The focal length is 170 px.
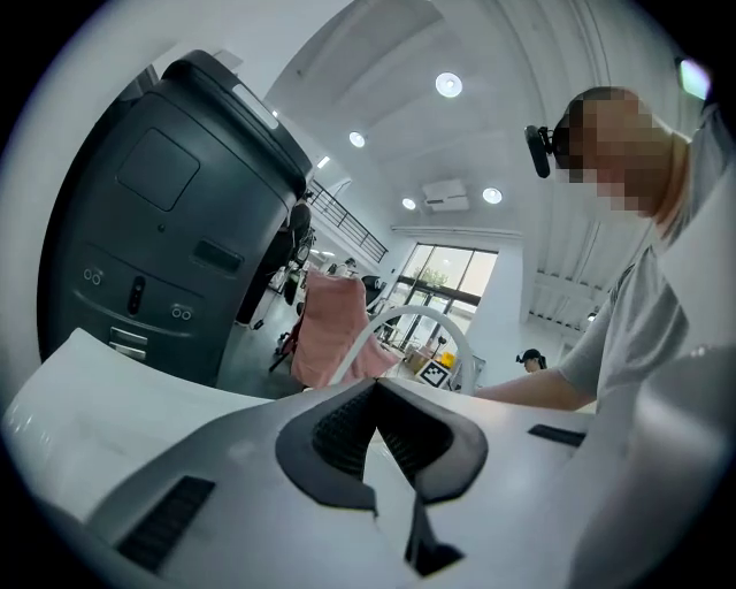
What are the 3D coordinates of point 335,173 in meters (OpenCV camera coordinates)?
(-1.167, -3.970, 4.958)

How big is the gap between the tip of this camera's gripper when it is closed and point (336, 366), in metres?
0.78

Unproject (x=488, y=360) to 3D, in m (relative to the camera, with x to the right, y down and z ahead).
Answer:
(2.763, 1.566, 3.510)

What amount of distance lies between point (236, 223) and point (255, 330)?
5.199 ft

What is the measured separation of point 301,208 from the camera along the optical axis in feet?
4.76

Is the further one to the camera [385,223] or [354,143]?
[385,223]

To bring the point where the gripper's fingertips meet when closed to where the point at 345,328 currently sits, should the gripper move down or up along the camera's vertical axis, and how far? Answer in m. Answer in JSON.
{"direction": "down", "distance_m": 0.109}

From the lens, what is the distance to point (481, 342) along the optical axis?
377.6 centimetres

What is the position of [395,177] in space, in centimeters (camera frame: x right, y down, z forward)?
(76.3, -370.9, 489.4)

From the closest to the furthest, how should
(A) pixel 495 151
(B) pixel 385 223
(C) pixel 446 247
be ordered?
1. (A) pixel 495 151
2. (C) pixel 446 247
3. (B) pixel 385 223

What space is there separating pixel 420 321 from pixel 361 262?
117.26 inches

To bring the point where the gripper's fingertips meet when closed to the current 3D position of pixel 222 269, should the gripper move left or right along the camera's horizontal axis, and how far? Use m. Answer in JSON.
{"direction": "left", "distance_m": 0.365}

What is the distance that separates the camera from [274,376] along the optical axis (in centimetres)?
109.4

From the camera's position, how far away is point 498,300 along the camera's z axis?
3.88 m

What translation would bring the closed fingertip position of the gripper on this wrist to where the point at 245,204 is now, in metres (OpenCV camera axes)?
(-0.299, -0.263, 0.216)

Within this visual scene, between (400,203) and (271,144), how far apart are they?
21.278 feet

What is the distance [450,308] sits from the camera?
15.995 ft

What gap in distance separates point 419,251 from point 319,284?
6228 mm

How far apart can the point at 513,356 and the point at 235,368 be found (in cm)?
481.3

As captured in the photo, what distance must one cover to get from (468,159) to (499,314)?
12.783 feet

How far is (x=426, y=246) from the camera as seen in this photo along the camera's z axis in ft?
20.90

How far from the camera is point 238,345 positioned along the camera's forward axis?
1158 mm

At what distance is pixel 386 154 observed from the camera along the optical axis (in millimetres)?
4199

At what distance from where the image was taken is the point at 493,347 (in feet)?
11.64

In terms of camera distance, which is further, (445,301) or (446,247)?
(446,247)

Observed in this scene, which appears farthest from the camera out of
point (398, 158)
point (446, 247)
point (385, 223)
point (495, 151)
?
point (385, 223)
